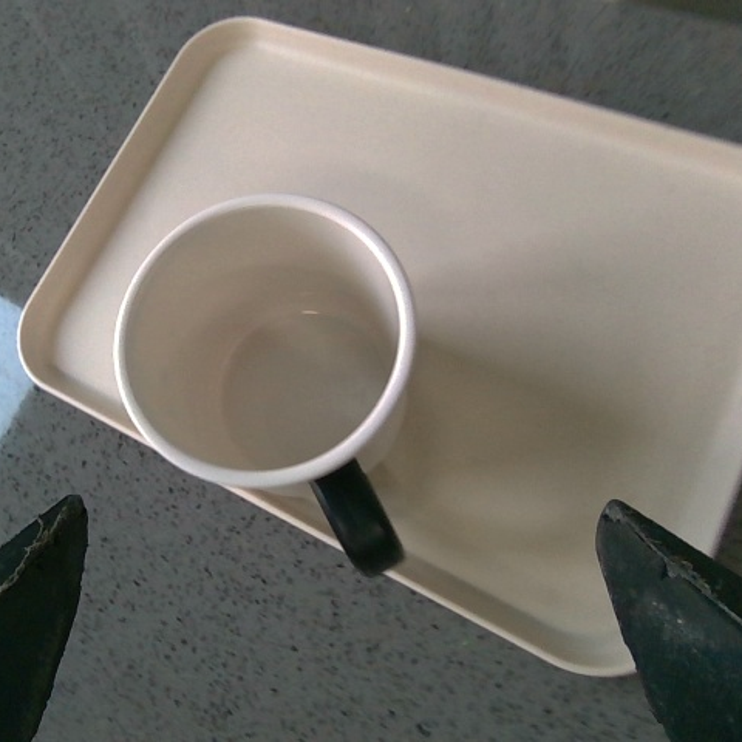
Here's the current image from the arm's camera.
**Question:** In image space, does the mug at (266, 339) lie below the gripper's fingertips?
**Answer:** No

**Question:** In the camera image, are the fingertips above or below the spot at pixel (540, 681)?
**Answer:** Above

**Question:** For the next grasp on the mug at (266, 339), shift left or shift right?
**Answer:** Left

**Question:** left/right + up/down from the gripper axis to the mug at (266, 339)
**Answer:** Left: 0.020m and down: 0.055m

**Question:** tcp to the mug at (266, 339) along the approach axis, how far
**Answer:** 0.176m

